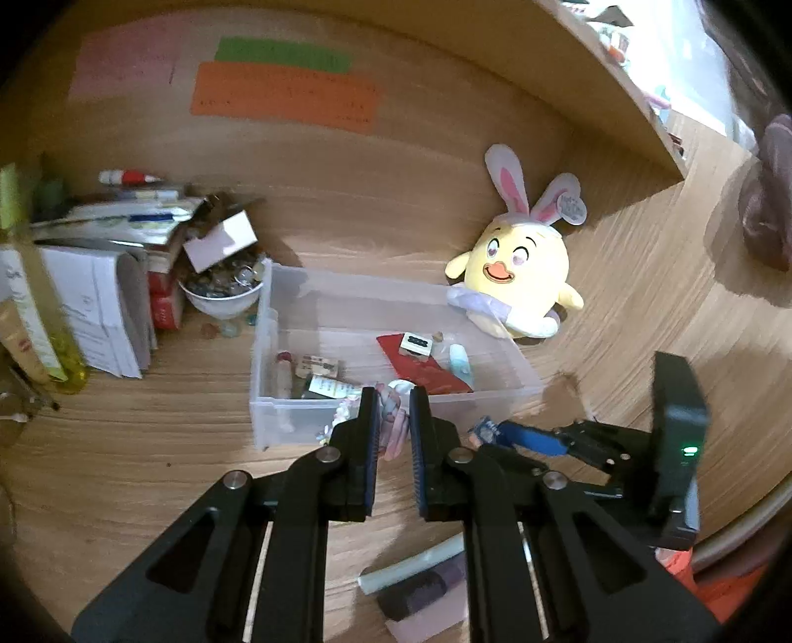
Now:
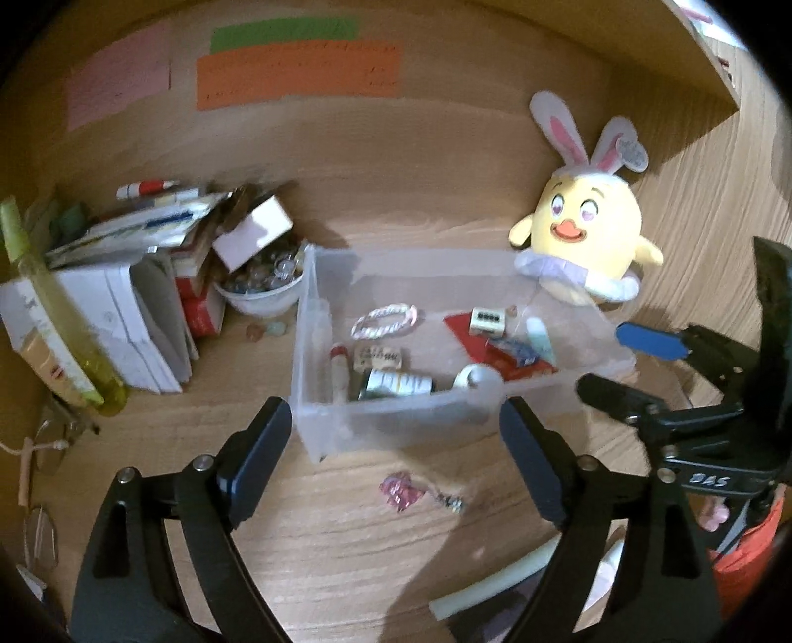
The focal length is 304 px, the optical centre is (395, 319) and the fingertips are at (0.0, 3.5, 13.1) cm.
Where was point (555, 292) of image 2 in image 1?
[480, 324]
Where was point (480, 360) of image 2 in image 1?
[406, 376]
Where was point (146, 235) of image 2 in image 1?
[130, 229]
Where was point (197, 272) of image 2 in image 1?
[168, 270]
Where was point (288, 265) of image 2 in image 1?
[247, 274]
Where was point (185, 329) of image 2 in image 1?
[149, 320]
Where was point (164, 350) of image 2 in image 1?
[132, 339]
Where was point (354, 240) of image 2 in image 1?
[307, 258]
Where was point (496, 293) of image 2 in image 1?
[426, 320]
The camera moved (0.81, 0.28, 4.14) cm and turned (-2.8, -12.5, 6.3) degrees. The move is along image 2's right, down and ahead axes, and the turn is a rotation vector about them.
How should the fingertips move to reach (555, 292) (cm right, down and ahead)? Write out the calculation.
Same point in image 1: (480, 324)
Lens distortion: too large to triangulate
Estimated depth: about 30.2 cm
Right of the camera: about 17.6 cm
Down from the camera: about -3.0 cm
Offset = (right, down, depth) - fingertips = (17.6, -3.0, 30.2) - (0.0, 3.5, 13.1) = (17.6, -6.5, 17.1) cm
Between the fingers? no
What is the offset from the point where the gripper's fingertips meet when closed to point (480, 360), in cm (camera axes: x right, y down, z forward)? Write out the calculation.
Same point in image 1: (406, 376)
Lens distortion: small
With the camera's turn undone = (406, 376) rotated by (2.8, 12.5, -6.3) degrees = (479, 357)
Parallax in y = 357 - 360 = -3 px, too small to triangulate
Estimated depth: about 26.6 cm
Right of the camera: about 7.7 cm
Down from the camera: about 3.7 cm
Offset = (right, down, depth) - fingertips = (7.7, 3.7, 26.6) - (0.0, 3.5, 13.1) = (7.7, 0.2, 13.5) cm
Between the fingers? no
